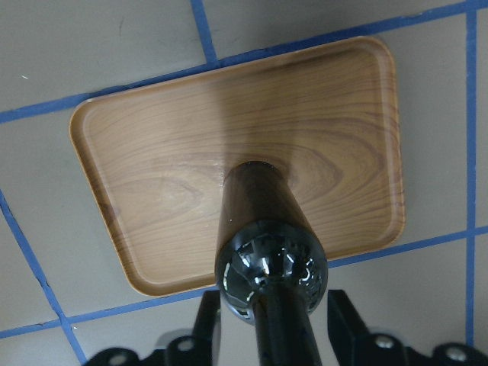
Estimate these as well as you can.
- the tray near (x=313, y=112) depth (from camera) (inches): 13.6
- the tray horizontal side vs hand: right
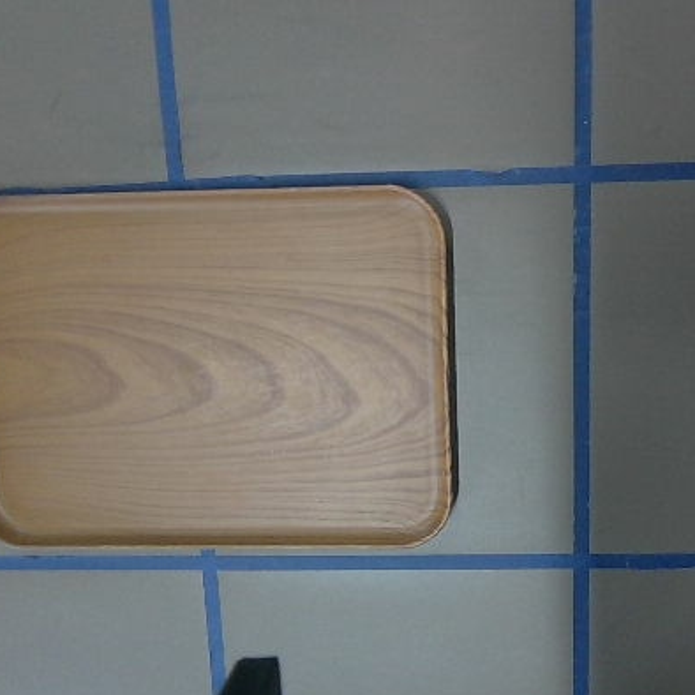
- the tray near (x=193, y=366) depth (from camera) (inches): 20.1
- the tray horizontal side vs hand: left
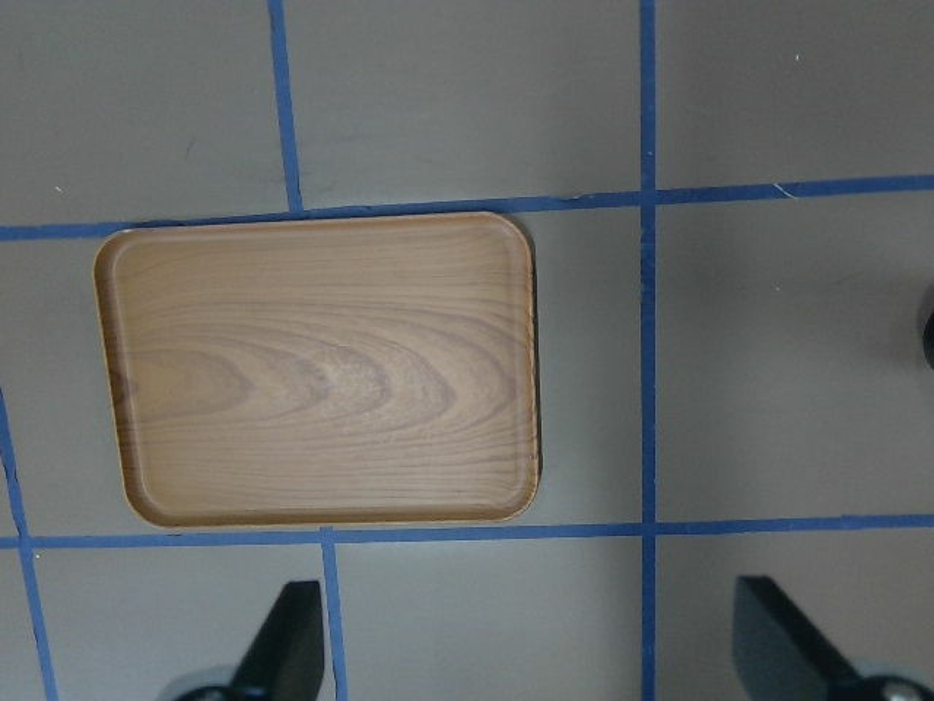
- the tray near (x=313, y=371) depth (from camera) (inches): 19.4
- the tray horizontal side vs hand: left
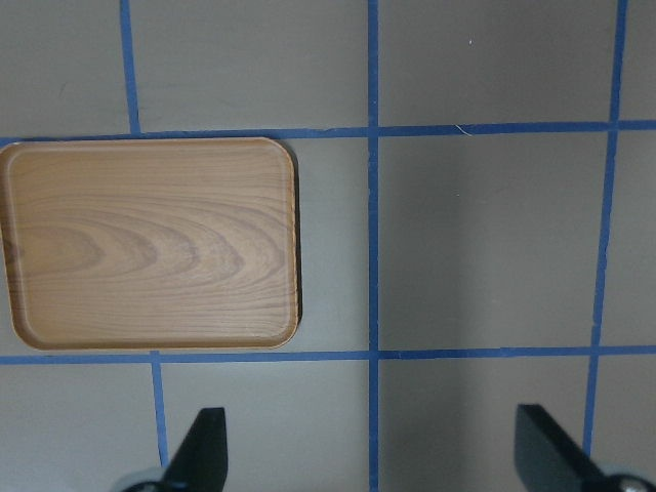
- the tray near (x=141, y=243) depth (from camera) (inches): 19.9
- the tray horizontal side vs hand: left
